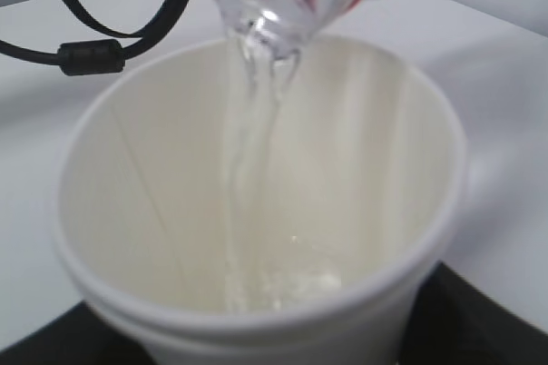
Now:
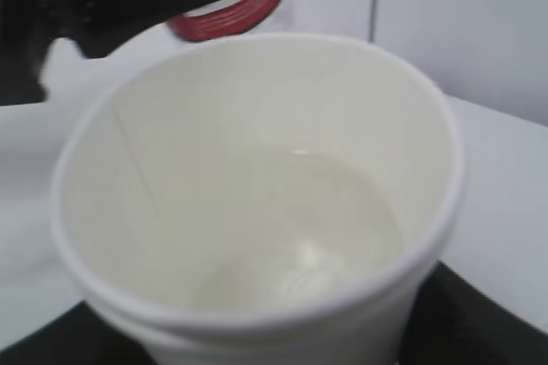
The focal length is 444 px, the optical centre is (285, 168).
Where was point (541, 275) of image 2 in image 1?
out of view
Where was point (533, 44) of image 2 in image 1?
out of view
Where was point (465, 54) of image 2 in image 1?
out of view
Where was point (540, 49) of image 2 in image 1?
out of view
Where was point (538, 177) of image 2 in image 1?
out of view
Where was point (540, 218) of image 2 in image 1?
out of view
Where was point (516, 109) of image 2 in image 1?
out of view
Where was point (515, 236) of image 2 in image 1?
out of view
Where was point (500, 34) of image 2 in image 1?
out of view
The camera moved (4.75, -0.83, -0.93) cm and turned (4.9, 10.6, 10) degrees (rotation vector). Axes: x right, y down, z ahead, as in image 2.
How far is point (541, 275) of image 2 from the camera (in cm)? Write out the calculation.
Same point in image 1: out of view, so can't triangulate
Depth by eye ≈ 21.5 cm
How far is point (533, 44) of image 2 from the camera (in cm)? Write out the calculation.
Same point in image 1: out of view, so can't triangulate
Depth by eye ≈ 32.2 cm
